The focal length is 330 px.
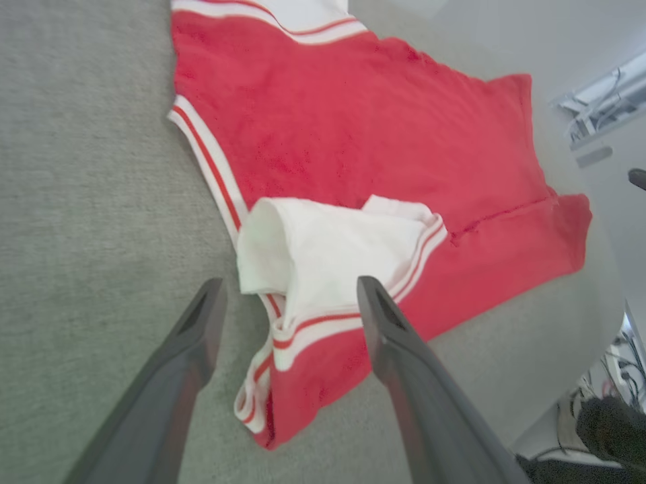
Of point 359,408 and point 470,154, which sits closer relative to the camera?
point 359,408

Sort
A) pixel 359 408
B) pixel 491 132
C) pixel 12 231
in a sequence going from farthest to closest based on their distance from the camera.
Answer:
pixel 491 132
pixel 359 408
pixel 12 231

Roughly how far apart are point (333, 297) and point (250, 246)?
4.6cm

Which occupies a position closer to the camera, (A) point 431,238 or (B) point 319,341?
(B) point 319,341

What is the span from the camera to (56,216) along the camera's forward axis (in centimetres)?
12.5

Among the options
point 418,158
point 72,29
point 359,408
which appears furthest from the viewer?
point 418,158

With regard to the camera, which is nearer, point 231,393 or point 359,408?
point 231,393

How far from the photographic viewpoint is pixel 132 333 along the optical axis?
0.13 metres

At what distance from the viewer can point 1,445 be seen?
101 millimetres

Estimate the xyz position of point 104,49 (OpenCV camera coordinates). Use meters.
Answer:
(-0.112, -0.099, 0.154)

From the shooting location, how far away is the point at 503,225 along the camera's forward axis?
0.31 meters

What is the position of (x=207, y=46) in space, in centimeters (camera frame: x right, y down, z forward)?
(-6.8, -11.6, 18.4)

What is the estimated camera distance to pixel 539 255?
1.123 ft

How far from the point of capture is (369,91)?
261 mm

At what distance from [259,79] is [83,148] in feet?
0.36

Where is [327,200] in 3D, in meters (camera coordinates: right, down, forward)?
(0.003, -0.026, 0.205)

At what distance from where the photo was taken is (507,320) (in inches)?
11.96

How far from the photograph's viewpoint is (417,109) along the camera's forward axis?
29.4 centimetres

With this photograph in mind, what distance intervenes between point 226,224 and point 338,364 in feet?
0.30

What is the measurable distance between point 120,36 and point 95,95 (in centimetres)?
4.2

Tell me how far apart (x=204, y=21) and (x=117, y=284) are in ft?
0.52

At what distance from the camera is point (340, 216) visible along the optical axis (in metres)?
0.16

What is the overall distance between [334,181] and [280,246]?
0.277ft
